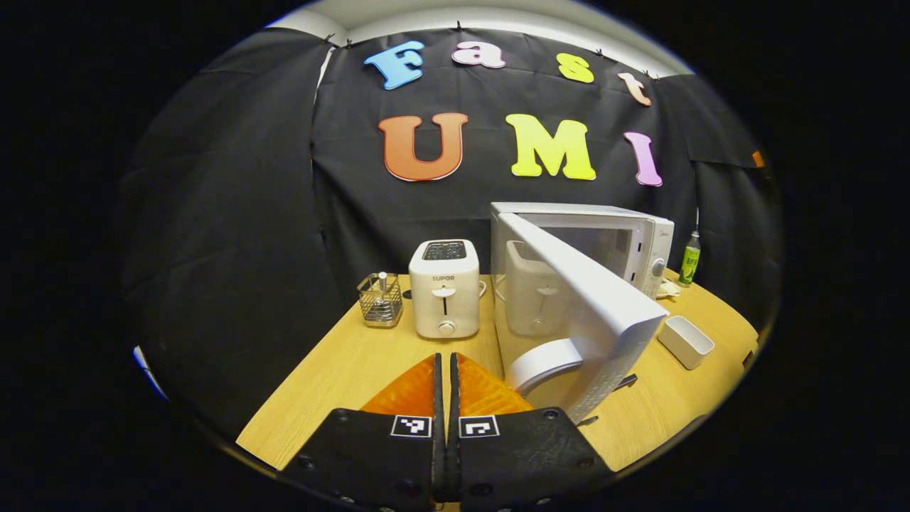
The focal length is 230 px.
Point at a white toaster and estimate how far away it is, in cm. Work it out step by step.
Position in the image: (443, 269)
Edges: (411, 290), (479, 287)
Span in pixels = sqrt((479 - 411)^2 + (290 - 287)^2) = 68 px
True span: about 11.2 cm
Depth = focal length * true span / span in pixels = 230 * 11.2 / 68 = 37.9 cm
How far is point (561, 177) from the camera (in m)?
0.723
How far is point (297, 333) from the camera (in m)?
0.602
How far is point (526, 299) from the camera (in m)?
0.199
